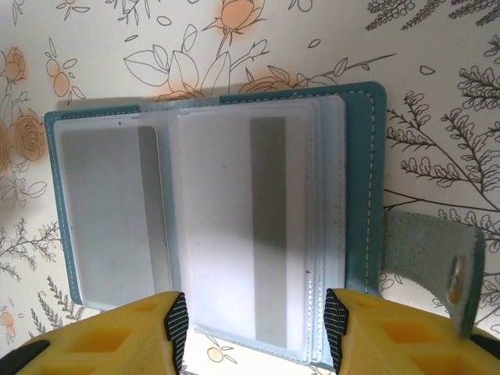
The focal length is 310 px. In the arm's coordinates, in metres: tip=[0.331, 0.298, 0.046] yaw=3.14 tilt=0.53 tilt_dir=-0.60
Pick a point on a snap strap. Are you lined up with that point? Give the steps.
Snap strap: pixel (430, 266)
Going straight down, the gripper lands at: (279, 277)
Gap right in the image ≈ 0.048 m
Gap up in the image ≈ 0.010 m
Image right, in the arm's axes = (cos(yaw), sin(yaw)) = (cos(3.14), sin(3.14)) = (-1.000, 0.002)
Image up, in the arm's axes = (-sin(yaw), cos(yaw)) = (-0.002, -1.000)
Move = gap right · image right + gap up · image up = 0.048 · (-1.000, 0.002) + 0.010 · (-0.002, -1.000) = (-0.048, -0.010) m
New position = tip + move = (0.331, 0.298) + (-0.048, -0.010) = (0.283, 0.288) m
Distance to move = √((-0.048)² + (-0.010)²) = 0.049 m
Lined up (within 0.02 m)? 0.049 ≥ 0.02, so no
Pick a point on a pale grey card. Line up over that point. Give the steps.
Pale grey card: pixel (110, 212)
Going straight down, the gripper lands at: (279, 277)
Gap right in the image ≈ -0.079 m
Gap up in the image ≈ 0.018 m
Image right, in the arm's axes = (cos(yaw), sin(yaw)) = (cos(3.14), sin(3.14)) = (-1.000, 0.002)
Image up, in the arm's axes = (-sin(yaw), cos(yaw)) = (-0.002, -1.000)
Move = gap right · image right + gap up · image up = -0.079 · (-1.000, 0.002) + 0.018 · (-0.002, -1.000) = (0.079, -0.018) m
New position = tip + move = (0.331, 0.298) + (0.079, -0.018) = (0.410, 0.280) m
Distance to move = √(0.079² + (-0.018)²) = 0.081 m
Lined up to begin with (within 0.02 m)? 0.081 ≥ 0.02, so no
